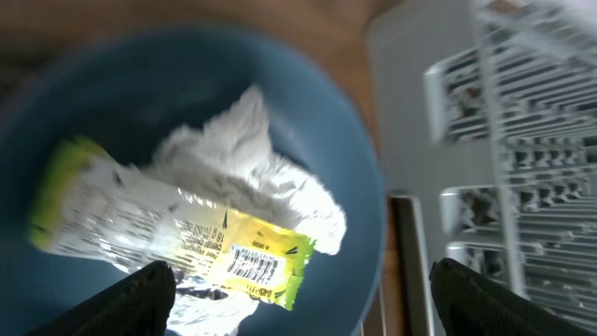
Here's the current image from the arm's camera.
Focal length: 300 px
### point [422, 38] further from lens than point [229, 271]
Yes

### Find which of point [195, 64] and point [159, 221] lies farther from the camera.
point [195, 64]

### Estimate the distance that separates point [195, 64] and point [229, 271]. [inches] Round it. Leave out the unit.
4

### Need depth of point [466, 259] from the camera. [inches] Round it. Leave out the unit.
9

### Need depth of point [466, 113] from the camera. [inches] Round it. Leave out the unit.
9

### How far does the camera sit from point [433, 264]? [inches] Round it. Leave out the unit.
9

